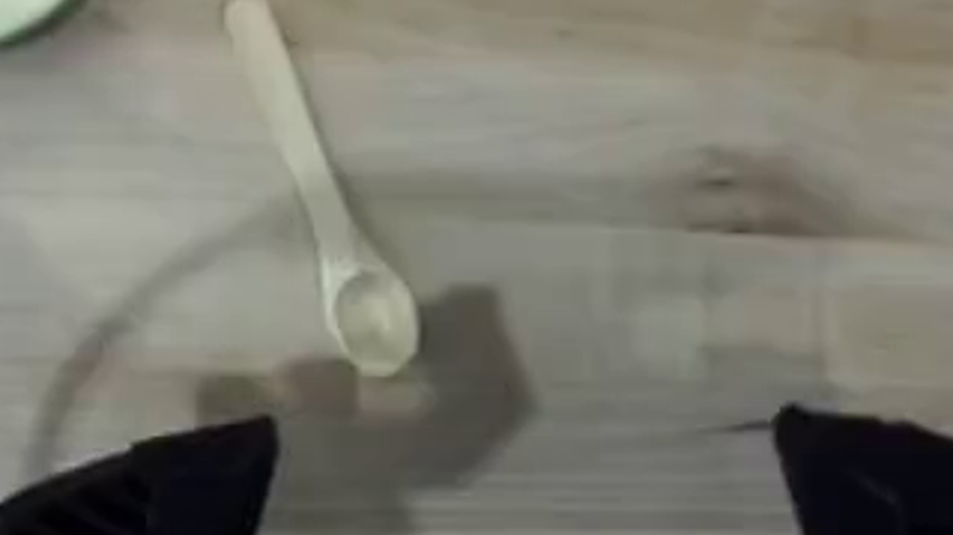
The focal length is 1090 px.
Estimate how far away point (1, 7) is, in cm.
28.2
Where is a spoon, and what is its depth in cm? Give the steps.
Location: (368, 303)
Endpoints: (224, 16), (399, 370)
Apparent span = sqrt((399 - 224)^2 + (370 - 16)^2) = 395 px
Real span ≈ 10.8 cm
Depth = focal length * real span / apparent span = 1090 * 10.8 / 395 = 29.8 cm
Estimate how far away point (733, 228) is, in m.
0.333
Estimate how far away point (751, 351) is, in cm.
33.5
